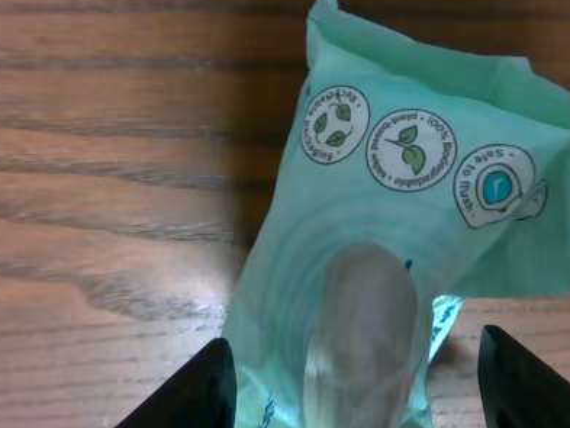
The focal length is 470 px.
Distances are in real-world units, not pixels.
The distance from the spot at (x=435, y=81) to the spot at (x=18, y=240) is 10.5 cm.
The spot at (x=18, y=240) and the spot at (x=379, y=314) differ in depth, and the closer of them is the spot at (x=379, y=314).
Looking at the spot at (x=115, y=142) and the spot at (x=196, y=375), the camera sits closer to the spot at (x=196, y=375).
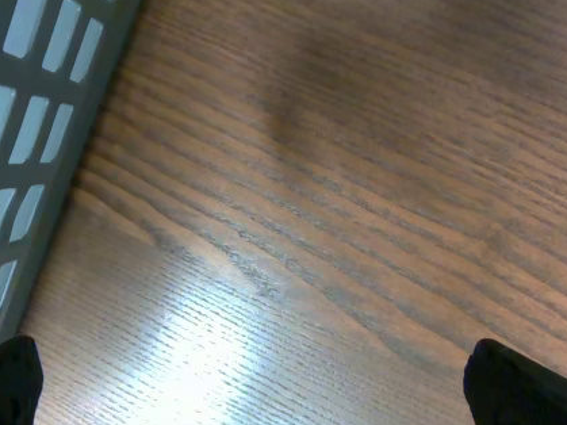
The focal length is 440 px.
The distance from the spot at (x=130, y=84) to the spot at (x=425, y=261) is 17.6 cm.
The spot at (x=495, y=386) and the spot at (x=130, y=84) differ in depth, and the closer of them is the spot at (x=495, y=386).
